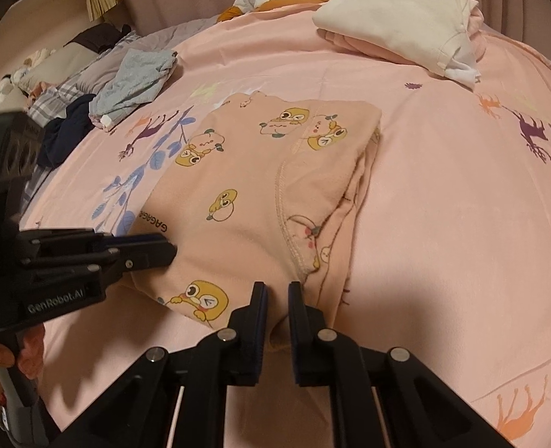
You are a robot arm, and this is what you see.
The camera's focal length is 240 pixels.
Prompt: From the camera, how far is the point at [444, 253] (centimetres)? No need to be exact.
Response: 12 cm

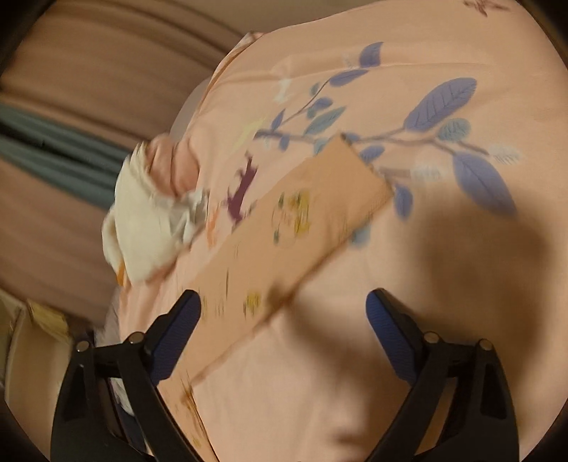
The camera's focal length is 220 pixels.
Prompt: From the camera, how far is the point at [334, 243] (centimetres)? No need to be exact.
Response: 16 cm

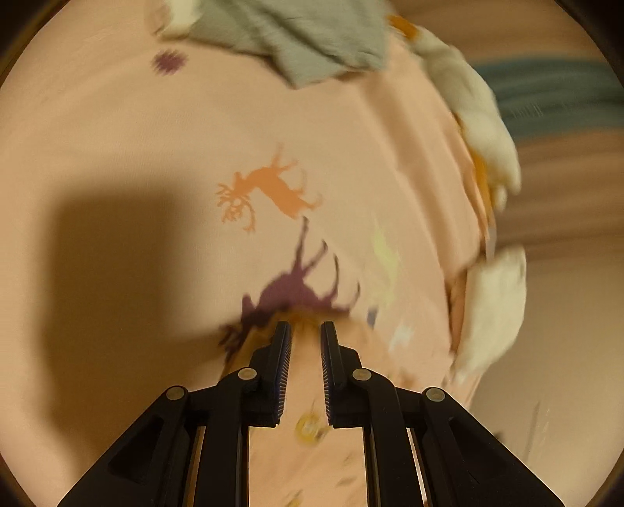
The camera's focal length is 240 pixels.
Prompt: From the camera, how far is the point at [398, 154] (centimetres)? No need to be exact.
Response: 29 cm

